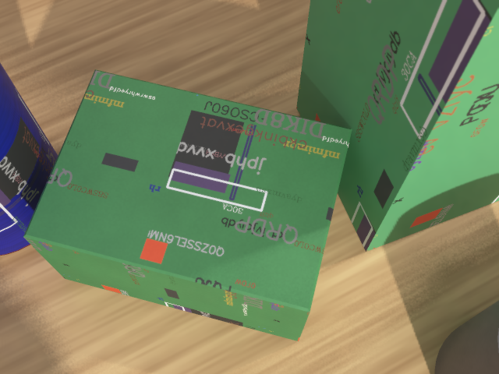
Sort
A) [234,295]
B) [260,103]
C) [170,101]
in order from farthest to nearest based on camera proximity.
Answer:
[260,103], [170,101], [234,295]

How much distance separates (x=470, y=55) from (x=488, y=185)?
0.359ft

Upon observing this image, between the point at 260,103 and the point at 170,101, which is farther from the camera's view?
the point at 260,103

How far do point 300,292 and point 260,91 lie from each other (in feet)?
0.370

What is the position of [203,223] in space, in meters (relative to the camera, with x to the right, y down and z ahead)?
(-0.014, 0.011, 0.199)

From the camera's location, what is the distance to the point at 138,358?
0.761ft

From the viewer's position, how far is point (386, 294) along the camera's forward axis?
0.792ft

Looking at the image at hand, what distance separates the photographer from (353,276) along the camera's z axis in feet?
0.801

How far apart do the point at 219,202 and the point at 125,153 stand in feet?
0.115

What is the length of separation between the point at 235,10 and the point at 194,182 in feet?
0.392

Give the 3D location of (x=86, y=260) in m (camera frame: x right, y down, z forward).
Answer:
(-0.052, 0.023, 0.205)

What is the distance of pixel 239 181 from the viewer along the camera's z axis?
0.205 metres

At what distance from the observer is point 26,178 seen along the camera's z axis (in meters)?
0.214

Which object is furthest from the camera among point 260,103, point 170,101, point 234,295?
point 260,103

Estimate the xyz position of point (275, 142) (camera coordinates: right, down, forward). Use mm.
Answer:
(9, -14, 210)

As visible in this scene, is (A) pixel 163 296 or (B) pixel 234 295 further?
(A) pixel 163 296

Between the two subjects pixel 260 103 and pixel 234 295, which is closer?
pixel 234 295

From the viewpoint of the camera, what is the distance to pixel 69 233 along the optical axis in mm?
198

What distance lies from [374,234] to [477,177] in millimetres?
41

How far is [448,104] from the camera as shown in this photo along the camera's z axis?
0.146 meters

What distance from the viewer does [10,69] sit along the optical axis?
0.922ft

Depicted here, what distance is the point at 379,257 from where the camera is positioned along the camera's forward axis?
247mm

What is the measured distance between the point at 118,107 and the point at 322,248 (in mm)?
82
